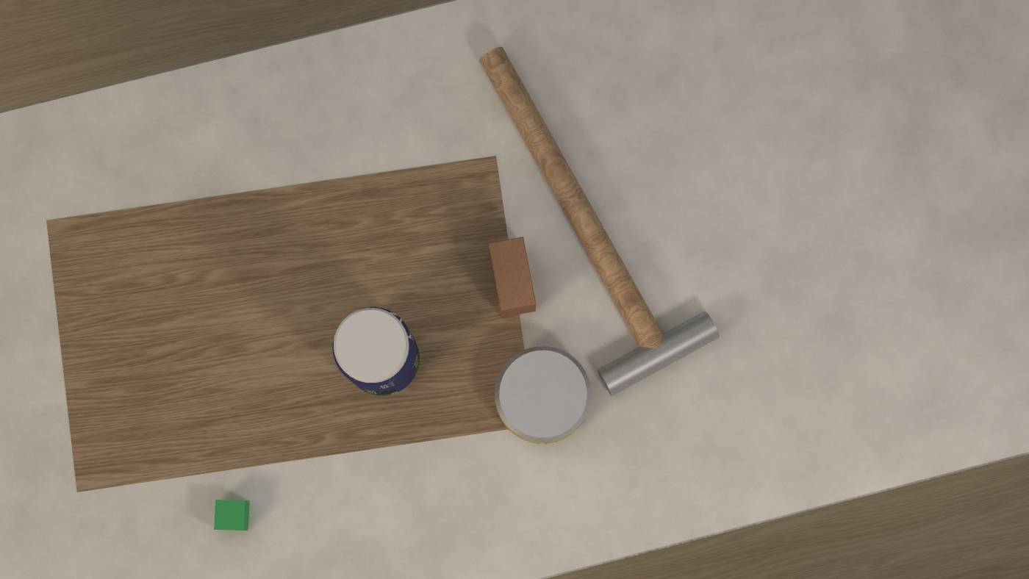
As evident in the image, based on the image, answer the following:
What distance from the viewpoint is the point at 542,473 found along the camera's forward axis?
1573 millimetres

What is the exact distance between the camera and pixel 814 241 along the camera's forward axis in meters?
1.60

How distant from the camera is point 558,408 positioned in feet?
5.07

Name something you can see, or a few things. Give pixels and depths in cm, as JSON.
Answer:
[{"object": "hammer", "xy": [596, 242], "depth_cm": 157.4}, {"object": "box", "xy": [512, 277], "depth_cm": 153.6}]

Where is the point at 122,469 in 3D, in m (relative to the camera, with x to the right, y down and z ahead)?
(-0.350, 0.161, 1.574)

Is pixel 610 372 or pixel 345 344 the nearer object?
pixel 345 344

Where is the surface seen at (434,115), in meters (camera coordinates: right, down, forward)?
(-0.073, -0.159, 1.616)

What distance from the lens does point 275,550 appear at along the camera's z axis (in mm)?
1565

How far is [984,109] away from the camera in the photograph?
1616 millimetres

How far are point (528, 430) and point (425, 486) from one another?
4.31 inches

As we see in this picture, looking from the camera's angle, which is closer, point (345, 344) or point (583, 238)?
point (345, 344)

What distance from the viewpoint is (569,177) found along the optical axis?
1584 mm

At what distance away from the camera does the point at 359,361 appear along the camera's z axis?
1.45m

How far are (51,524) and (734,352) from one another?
2.066 feet

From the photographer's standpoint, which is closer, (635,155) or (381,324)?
(381,324)

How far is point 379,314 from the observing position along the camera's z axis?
145.8 cm

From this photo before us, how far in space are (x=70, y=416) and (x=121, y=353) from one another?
7.1 cm

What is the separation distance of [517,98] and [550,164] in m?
0.07
